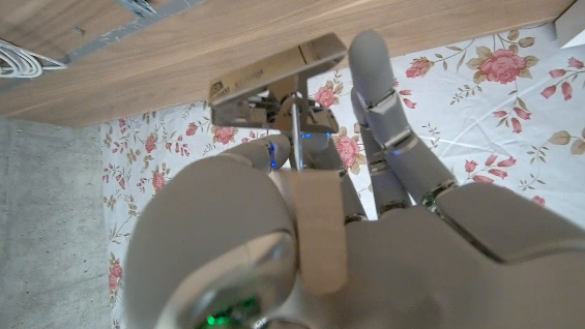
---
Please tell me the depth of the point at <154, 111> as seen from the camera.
0.702 m

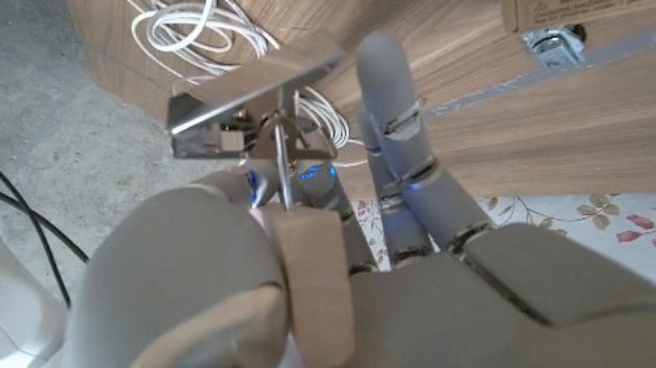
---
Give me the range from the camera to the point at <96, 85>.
0.680 m

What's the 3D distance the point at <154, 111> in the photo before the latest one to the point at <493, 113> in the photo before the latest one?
0.817 m

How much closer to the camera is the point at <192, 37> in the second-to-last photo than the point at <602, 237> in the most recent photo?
0.079 m

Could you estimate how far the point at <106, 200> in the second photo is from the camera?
0.676 m

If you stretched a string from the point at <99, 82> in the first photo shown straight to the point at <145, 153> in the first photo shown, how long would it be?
0.285 m

